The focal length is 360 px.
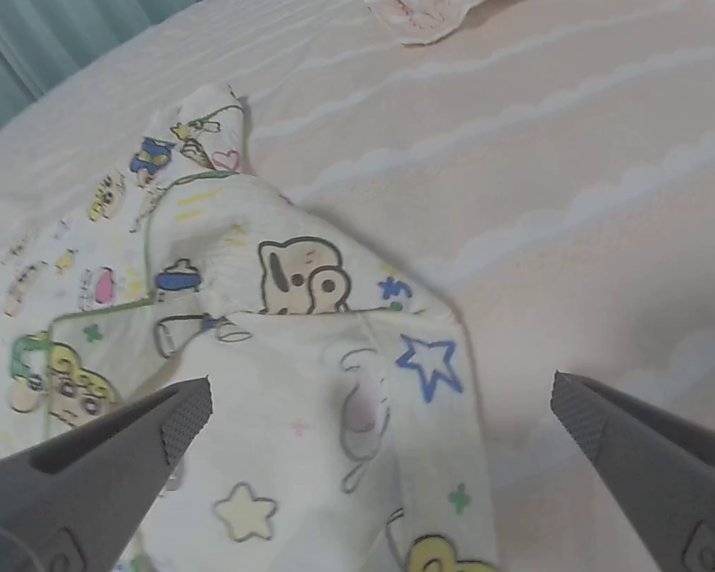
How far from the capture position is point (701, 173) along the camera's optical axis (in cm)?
12.5

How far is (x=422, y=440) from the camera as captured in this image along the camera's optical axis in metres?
0.110

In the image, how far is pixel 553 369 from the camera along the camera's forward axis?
0.383ft

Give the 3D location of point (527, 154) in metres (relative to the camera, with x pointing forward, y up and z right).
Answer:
(0.165, 0.064, 0.087)

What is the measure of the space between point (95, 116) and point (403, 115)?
1.720 feet

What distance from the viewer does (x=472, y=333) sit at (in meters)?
0.132

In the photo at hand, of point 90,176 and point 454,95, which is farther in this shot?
point 90,176

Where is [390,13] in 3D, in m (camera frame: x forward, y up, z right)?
(0.296, 0.268, 0.032)

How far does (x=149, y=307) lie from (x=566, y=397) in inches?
6.19

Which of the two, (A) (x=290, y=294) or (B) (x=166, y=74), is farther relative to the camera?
(B) (x=166, y=74)

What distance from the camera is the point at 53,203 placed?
0.320 meters

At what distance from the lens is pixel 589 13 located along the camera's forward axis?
21.4cm

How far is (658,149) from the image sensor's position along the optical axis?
5.49 inches

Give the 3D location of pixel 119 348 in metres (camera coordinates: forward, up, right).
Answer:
(0.145, -0.031, -0.102)

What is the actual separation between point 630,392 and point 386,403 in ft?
0.269

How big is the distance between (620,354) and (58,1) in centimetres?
178.1

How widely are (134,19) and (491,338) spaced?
1602mm

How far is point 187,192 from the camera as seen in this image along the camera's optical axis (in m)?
0.133

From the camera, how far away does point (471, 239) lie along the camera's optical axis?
0.152 meters

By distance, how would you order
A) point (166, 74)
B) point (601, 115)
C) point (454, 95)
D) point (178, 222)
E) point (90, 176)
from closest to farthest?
point (178, 222) → point (601, 115) → point (454, 95) → point (90, 176) → point (166, 74)

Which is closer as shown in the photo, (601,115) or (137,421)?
(137,421)

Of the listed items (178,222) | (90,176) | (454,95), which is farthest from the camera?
(90,176)

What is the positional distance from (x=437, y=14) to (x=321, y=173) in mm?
206
